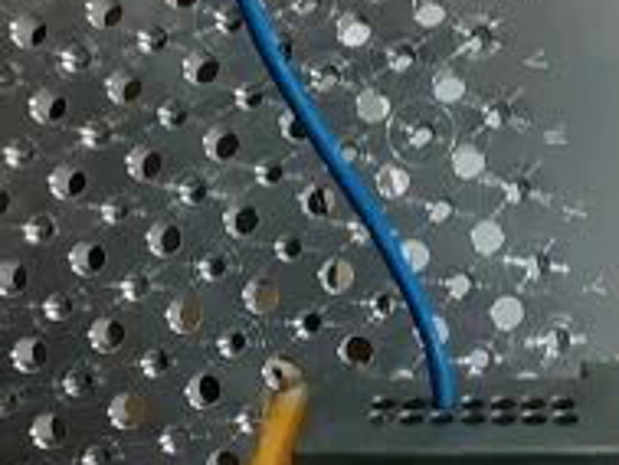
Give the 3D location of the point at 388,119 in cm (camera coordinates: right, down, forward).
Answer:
(2.0, -2.9, 25.3)

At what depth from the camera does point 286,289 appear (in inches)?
10.00

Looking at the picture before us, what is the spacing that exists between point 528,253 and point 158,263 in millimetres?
94

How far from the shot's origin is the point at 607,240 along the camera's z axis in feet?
0.796

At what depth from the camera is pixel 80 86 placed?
26.6 cm

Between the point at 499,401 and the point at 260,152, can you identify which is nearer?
the point at 499,401

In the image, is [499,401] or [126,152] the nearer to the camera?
[499,401]

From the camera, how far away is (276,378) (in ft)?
0.830

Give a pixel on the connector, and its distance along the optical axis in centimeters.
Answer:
[473,440], 10.7 centimeters

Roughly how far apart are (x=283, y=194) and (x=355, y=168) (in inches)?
0.77

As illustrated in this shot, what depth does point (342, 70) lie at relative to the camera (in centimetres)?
25.6

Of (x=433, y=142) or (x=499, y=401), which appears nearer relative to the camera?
(x=499, y=401)

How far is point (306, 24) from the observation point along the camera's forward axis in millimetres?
258

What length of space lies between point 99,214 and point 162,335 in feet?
0.114

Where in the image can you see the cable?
[319,139]

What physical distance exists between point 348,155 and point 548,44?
5.8 centimetres

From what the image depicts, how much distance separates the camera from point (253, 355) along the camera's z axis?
254 mm

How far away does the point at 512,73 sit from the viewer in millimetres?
249

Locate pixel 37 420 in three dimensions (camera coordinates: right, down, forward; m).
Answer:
(-0.068, 0.048, 0.262)
